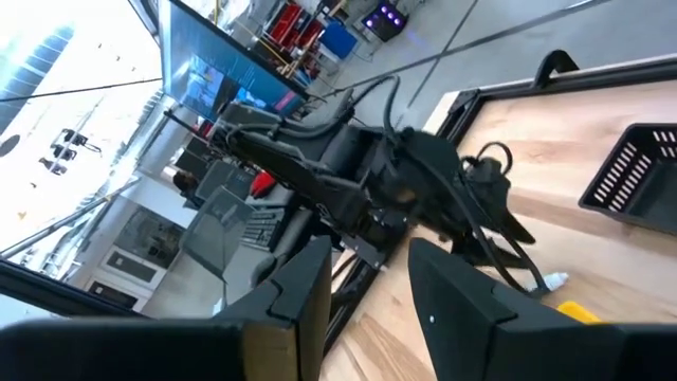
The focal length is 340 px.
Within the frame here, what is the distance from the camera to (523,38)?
234.2cm

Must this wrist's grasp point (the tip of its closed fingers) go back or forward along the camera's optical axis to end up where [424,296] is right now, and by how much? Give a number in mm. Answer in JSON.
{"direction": "back", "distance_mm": 19}

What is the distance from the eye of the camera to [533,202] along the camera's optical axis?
0.50 m

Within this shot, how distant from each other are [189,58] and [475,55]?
8.000 feet

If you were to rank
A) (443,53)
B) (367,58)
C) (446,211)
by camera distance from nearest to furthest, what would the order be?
(446,211) < (443,53) < (367,58)

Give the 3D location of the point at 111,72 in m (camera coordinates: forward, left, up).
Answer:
(3.570, 2.383, 1.253)

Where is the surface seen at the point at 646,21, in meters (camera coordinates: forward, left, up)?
(1.597, -1.440, 0.796)

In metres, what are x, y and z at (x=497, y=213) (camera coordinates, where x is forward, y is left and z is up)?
(0.351, -0.163, -0.022)

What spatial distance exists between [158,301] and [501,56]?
4.61 m

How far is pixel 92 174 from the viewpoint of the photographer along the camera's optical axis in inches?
149.07

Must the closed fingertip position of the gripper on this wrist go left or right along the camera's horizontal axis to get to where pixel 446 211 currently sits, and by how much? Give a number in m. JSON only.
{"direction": "right", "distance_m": 0.103}

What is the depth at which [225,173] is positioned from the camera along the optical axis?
293.2 cm

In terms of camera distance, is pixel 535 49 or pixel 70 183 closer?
pixel 535 49

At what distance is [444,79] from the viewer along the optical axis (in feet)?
9.62

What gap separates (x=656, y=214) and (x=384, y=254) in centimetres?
42.7

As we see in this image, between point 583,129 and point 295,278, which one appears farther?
point 583,129

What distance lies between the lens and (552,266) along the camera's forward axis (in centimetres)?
42.7

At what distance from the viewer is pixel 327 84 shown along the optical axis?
5.09 meters

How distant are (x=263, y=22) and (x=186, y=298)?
12.167 ft

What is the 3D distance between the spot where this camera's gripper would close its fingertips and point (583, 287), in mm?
396

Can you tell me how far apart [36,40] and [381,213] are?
11.369 ft

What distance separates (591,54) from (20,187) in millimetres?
4639

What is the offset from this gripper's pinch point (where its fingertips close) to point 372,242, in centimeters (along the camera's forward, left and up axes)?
(60.1, -6.0, -8.6)

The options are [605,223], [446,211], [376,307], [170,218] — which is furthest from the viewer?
[170,218]

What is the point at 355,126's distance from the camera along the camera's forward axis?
402mm

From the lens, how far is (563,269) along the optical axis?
415 mm
